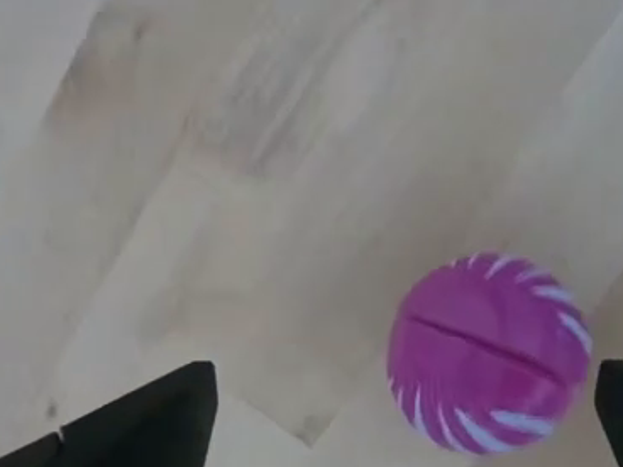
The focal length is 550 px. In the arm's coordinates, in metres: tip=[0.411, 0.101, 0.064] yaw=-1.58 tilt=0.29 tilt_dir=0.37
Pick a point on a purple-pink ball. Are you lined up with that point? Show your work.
Purple-pink ball: at (488, 352)
Spot straight below the gripper: (415, 363)
Gap right in the image ~ 0.017 m
Gap up in the image ~ 0.003 m
Image right, in the arm's axes = (cos(yaw), sin(yaw)) = (cos(-1.58), sin(-1.58)) = (-0.009, -1.000)
Image up, in the arm's axes = (-sin(yaw), cos(yaw)) = (1.000, -0.009)
Move = gap right * image right + gap up * image up = 0.017 * (-0.009, -1.000) + 0.003 * (1.000, -0.009) = (0.003, -0.017) m
Target = tip + move = (0.411, 0.101) + (0.003, -0.017) = (0.414, 0.084) m
Distance to move = sqrt(0.003**2 + (-0.017)**2) = 0.017 m
Lined up (within 0.02 m)? 0.017 < 0.02, so yes
